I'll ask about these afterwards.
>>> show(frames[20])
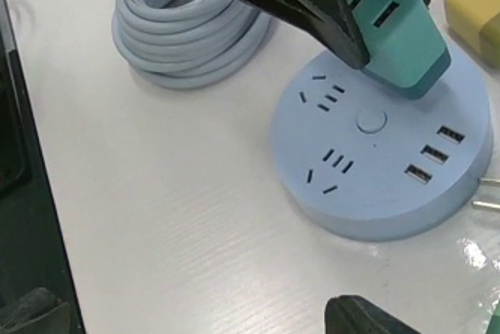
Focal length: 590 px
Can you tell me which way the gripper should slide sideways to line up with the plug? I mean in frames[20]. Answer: right
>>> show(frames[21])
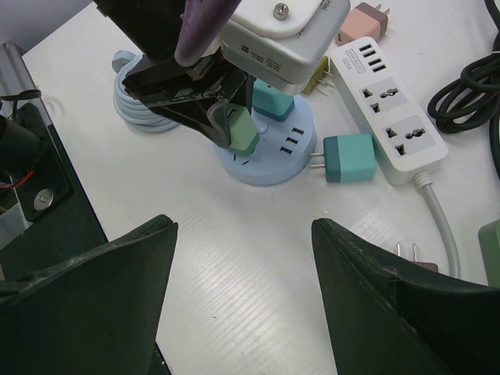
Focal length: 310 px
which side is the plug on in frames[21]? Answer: right
